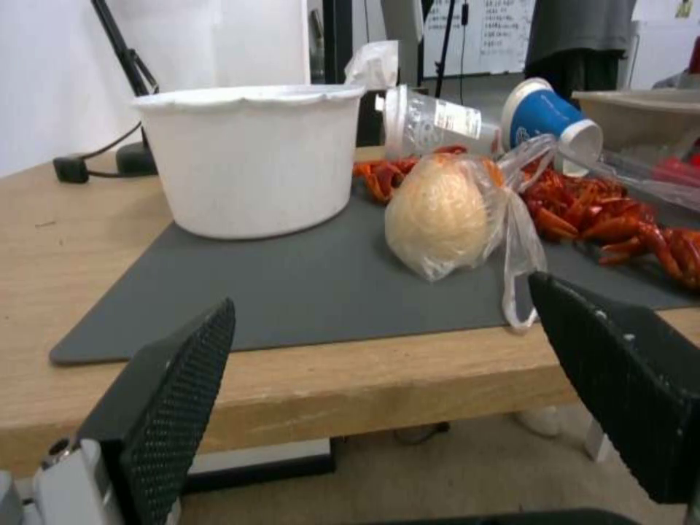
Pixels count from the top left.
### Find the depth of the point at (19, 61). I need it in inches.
26.4 inches

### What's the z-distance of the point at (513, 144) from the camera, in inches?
20.1 inches

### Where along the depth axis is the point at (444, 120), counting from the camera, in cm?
44.4 centimetres

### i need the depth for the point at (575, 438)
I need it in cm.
114.5 centimetres

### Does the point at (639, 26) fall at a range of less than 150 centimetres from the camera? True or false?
False

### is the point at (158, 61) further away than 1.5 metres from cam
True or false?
False

